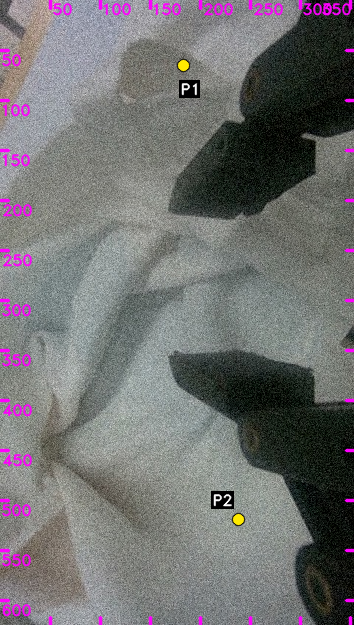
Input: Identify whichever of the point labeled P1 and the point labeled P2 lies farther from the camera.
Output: point labeled P2
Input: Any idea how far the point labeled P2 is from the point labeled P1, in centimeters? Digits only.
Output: 19.7
